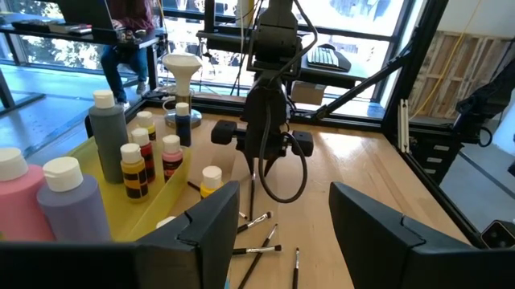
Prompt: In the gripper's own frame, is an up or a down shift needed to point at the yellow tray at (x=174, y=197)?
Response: Down.

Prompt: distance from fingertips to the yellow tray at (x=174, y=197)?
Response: 14.2 in.

